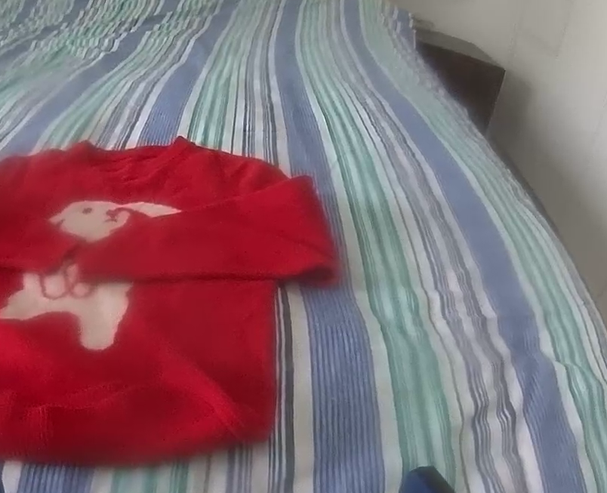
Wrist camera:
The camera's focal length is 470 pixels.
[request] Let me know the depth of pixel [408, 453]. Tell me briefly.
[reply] It's roughly 30.9 cm from the lens.
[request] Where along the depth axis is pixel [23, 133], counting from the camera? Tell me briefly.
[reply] Maybe 58.6 cm.
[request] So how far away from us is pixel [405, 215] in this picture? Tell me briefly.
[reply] 53.8 cm.
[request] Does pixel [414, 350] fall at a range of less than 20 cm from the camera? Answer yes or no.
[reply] No
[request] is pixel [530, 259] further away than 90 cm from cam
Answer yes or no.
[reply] No
